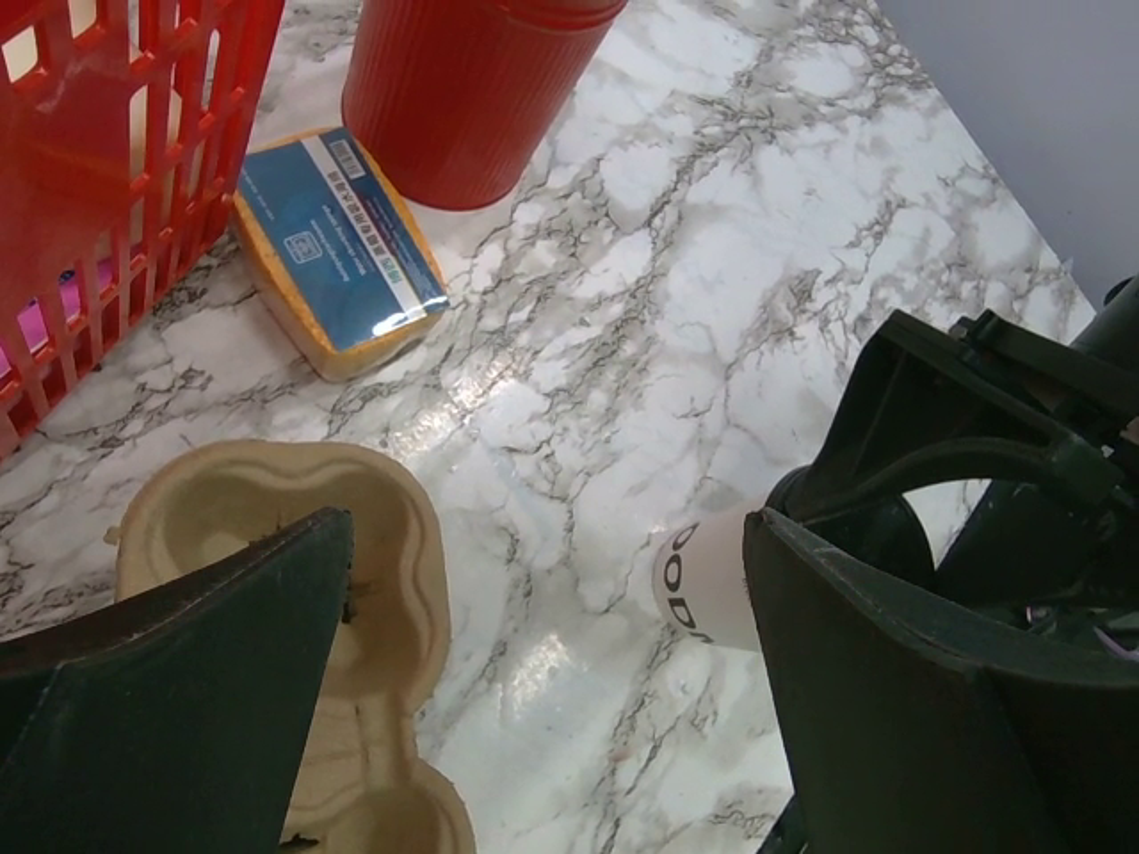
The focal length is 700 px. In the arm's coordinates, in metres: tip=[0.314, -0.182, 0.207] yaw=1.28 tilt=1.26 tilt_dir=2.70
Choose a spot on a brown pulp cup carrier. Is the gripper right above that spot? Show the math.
Brown pulp cup carrier: pixel (365, 792)
Going straight down, the gripper lands at: (414, 592)
Offset right in the image: about -0.010 m
Offset up in the image: about -0.067 m
Image right, in the arm's axes = (cos(yaw), sin(yaw)) = (cos(1.28), sin(1.28)) = (0.287, 0.958)
Image up, in the arm's axes = (-sin(yaw), cos(yaw)) = (-0.958, 0.287)
Move = offset right * image right + offset up * image up = -0.010 * (0.287, 0.958) + (-0.067) * (-0.958, 0.287) = (0.061, -0.029) m
Goal = tip + move = (0.314, -0.182) + (0.061, -0.029) = (0.375, -0.211) m
Distance to move = sqrt(0.061^2 + (-0.029)^2) = 0.068 m
Lined up (within 0.02 m)? 0.068 >= 0.02, so no
